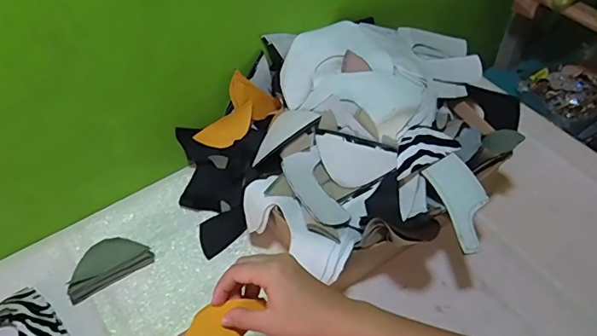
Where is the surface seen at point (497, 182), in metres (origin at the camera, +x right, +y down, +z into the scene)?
(0.327, 0.024, 0.790)

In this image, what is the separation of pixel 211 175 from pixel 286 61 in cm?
21.5

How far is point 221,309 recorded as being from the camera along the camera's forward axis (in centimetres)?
44.0

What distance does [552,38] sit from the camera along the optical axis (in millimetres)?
1392

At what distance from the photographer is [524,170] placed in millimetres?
783

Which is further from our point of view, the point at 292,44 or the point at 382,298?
the point at 292,44

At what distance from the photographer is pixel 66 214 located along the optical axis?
73.5cm

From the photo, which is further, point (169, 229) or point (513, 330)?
point (169, 229)

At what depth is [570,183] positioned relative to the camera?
2.508 feet

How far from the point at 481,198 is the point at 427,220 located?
0.098 metres

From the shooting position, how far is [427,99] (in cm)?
69.4

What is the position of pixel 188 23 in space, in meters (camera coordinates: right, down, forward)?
(-0.149, -0.195, 0.649)

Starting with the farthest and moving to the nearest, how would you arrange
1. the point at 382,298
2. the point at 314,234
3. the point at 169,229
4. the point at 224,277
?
the point at 169,229 > the point at 382,298 > the point at 314,234 > the point at 224,277

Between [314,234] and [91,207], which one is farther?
[91,207]

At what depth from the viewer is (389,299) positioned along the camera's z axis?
65.3 centimetres

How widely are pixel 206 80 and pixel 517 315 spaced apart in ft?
1.787

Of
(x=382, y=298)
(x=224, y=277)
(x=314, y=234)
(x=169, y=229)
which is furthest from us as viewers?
(x=169, y=229)

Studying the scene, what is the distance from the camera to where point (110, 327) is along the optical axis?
63.8 cm

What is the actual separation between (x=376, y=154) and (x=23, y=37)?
0.436m

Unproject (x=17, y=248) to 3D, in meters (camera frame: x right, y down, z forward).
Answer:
(-0.416, 0.119, 0.713)

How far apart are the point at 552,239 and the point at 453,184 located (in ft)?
0.747

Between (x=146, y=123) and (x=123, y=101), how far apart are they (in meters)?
0.056

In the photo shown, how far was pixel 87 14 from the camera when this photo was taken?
562mm
